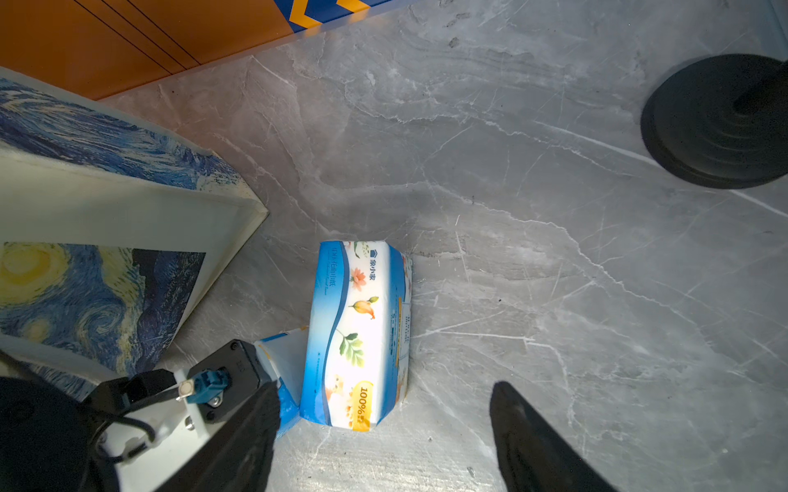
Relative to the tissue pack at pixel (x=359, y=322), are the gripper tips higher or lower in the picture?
lower
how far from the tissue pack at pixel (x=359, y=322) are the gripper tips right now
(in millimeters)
approximately 120 millimetres
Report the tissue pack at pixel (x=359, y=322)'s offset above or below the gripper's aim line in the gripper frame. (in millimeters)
down 59 millimetres
